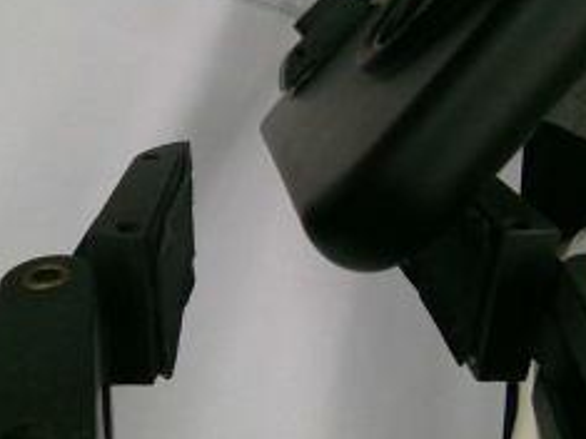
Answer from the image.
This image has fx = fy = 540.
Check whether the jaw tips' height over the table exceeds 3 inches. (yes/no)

Yes.

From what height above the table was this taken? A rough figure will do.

About 10 inches.

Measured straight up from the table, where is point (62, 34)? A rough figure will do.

About 0 inches.

